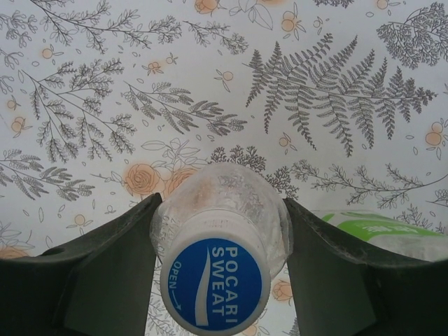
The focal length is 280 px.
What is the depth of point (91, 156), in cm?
23.8
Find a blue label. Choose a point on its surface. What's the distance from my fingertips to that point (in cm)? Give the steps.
Where the fingertips would meet: pixel (222, 202), depth ≈ 14.9 cm
Blue label: pixel (215, 276), depth ≈ 8.5 cm
Ahead = object depth − fingertip depth = 8.5 − 14.9 = -6.4 cm
Right of the fingertips ≈ -0.1 cm
Down from the fingertips ≈ 1.5 cm
Straight-line distance = √(ahead² + right² + down²) = √((-6.4)² + (-0.1)² + 1.5²) = 6.6 cm
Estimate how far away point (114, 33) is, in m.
0.239
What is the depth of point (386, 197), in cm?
23.0
